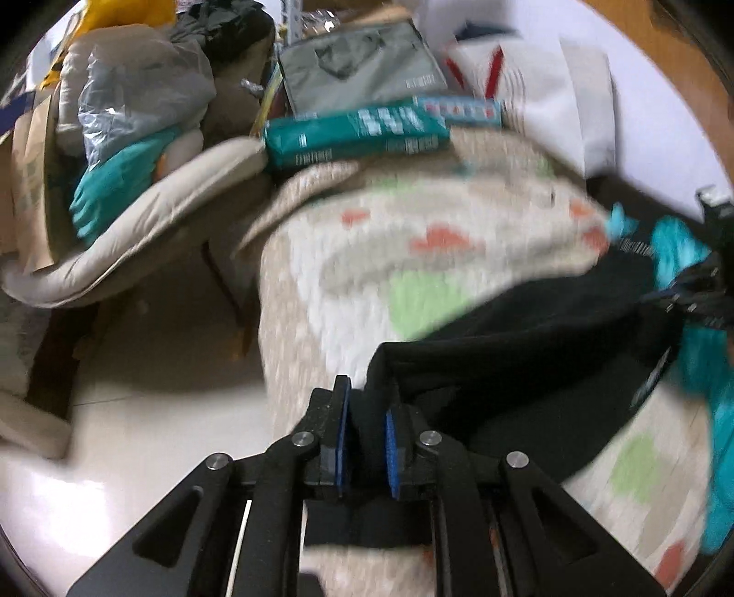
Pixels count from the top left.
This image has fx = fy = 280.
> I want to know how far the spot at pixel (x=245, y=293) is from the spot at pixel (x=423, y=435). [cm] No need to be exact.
74
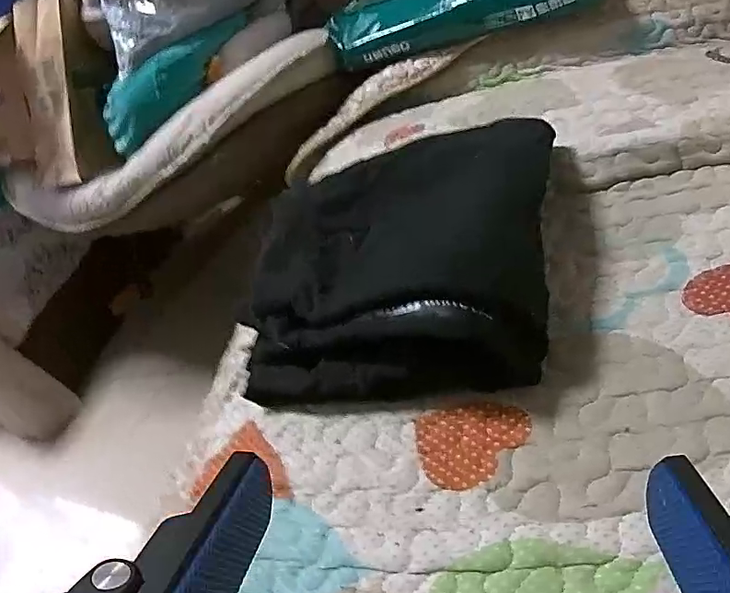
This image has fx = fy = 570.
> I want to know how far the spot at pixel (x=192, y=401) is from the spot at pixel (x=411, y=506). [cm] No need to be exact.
84
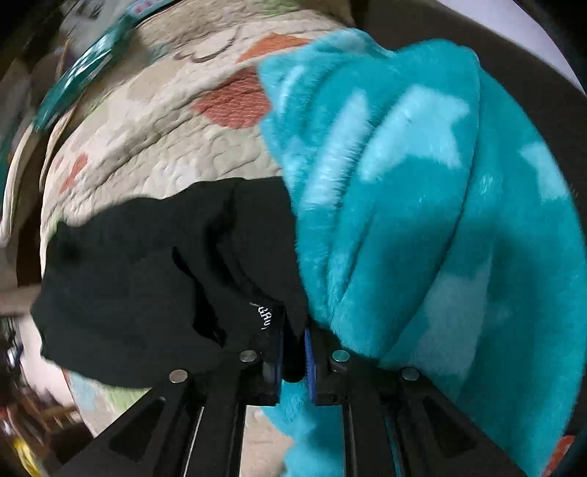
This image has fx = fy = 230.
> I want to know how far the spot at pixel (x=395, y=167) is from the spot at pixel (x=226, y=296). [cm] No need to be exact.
13
